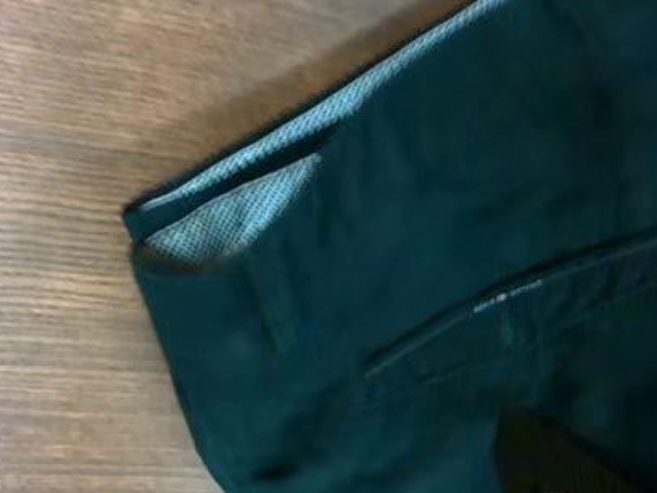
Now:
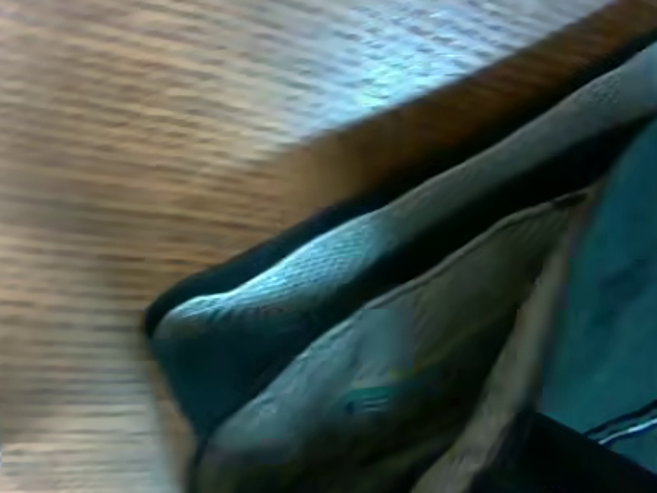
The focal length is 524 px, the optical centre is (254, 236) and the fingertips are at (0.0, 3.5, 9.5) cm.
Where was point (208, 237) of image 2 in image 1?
[158, 166]
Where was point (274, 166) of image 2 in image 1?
[191, 123]
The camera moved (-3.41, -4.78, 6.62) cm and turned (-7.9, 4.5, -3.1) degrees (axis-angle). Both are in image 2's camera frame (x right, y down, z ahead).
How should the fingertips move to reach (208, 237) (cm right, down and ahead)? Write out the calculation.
Same point in image 1: (158, 166)
Lens distortion: small
Without the rotation = (158, 166) rotated by (7.9, -4.5, 3.1) degrees = (117, 82)
Parallax in y = 82 - 237 = -155 px
Pixels from centre = 82 - 236 = -154 px
Depth = (focal length * move down - pixels from centre * move ahead) / parallax = (524 * (-4.78) - (-154) * 6.62) / (-155) = (-2504.72 - (-1019.48)) / (-155) = -1485.24 / (-155) = 9.6 cm
Right of the camera = (x - centre x) * depth / focal length = (208 - 254) * 9.6 / 524 = -0.8 cm
Down from the camera = (y - centre y) * depth / focal length = (237 - 236) * 9.6 / 524 = 0.0 cm
From the fingertips = (right, down, depth) - fingertips = (-0.8, 0.0, 9.6) - (0.0, 3.5, 9.5) = (-0.8, -3.5, 0.1) cm
Between the fingers? no
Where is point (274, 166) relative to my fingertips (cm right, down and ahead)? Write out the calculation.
Same point in image 1: (191, 123)
Lens distortion: small
Without the rotation = (191, 123) rotated by (7.9, -4.5, 3.1) degrees = (154, 38)
Parallax in y = 38 - 166 = -128 px
Pixels from centre = 38 - 236 = -198 px
Depth = (focal length * move down - pixels from centre * move ahead) / parallax = (524 * (-4.78) - (-198) * 6.62) / (-128) = (-2504.72 - (-1310.76)) / (-128) = -1193.96 / (-128) = 9.3 cm
Right of the camera = (x - centre x) * depth / focal length = (274 - 254) * 9.3 / 524 = 0.4 cm
Down from the camera = (y - centre y) * depth / focal length = (166 - 236) * 9.3 / 524 = -1.2 cm
From the fingertips = (right, down, depth) - fingertips = (0.4, -1.2, 9.3) - (0.0, 3.5, 9.5) = (0.4, -4.7, -0.2) cm
Between the fingers? no
